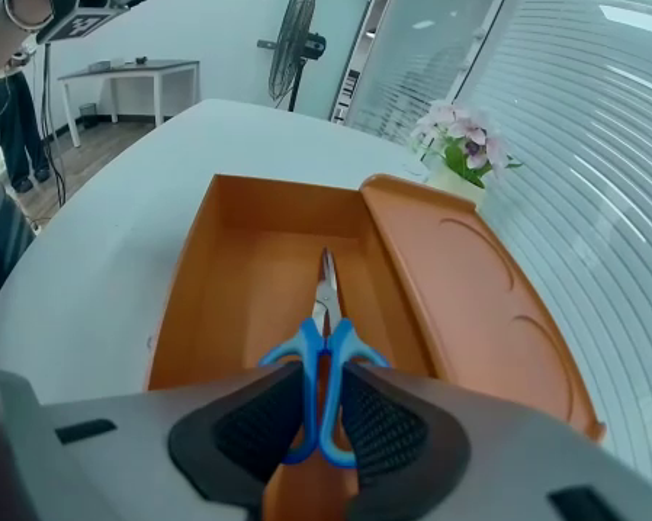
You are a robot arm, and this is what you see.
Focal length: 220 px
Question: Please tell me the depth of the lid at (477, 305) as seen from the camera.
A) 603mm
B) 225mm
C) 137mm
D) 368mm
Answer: C

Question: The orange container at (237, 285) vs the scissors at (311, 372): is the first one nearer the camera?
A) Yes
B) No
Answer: B

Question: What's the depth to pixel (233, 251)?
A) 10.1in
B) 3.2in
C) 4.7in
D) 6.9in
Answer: D

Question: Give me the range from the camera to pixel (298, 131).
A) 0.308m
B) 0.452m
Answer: B

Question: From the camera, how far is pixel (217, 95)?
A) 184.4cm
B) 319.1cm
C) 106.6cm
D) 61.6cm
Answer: A

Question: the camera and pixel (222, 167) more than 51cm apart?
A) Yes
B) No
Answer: B

